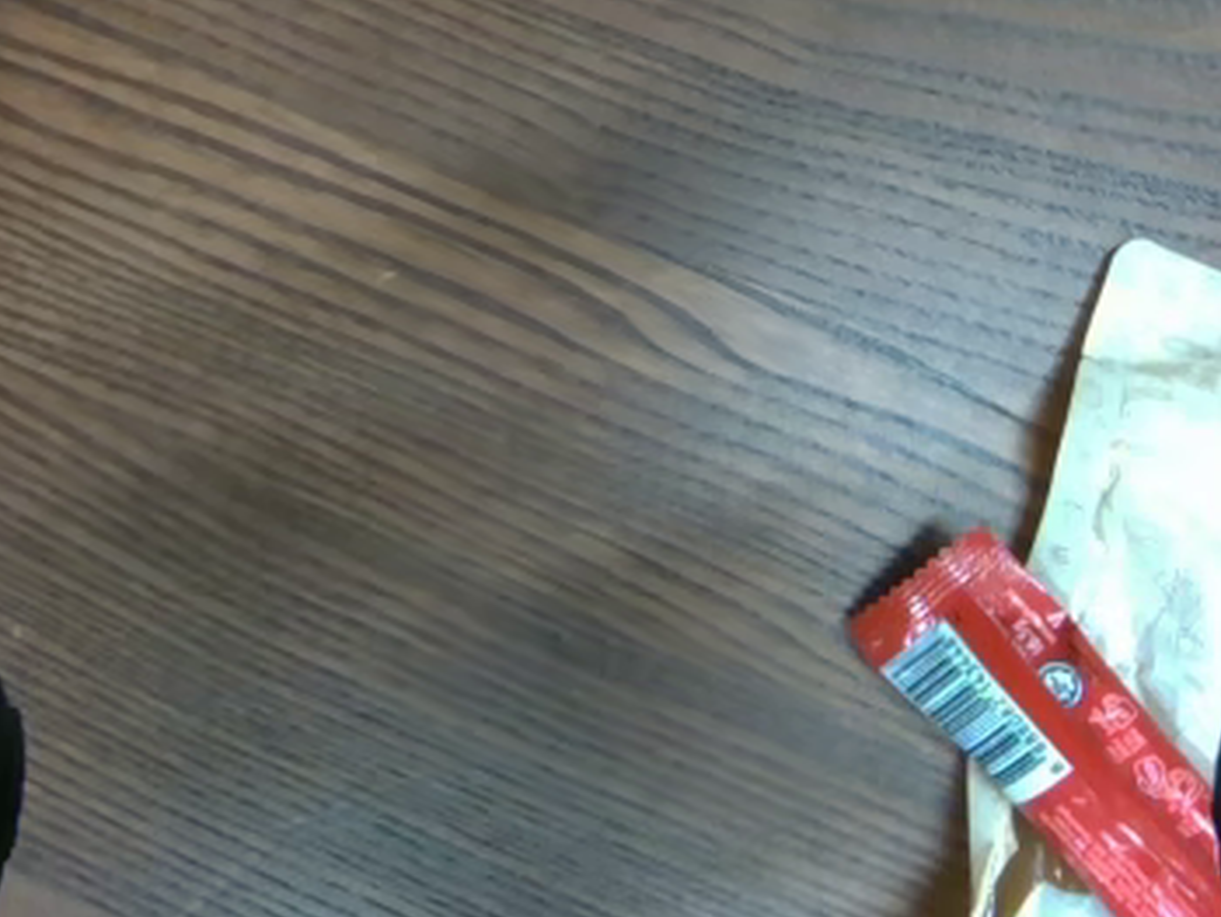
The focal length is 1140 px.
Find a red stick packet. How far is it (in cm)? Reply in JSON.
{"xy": [968, 639], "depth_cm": 20.6}
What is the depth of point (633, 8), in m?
0.23
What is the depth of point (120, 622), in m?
0.22
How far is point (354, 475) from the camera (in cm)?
22.3
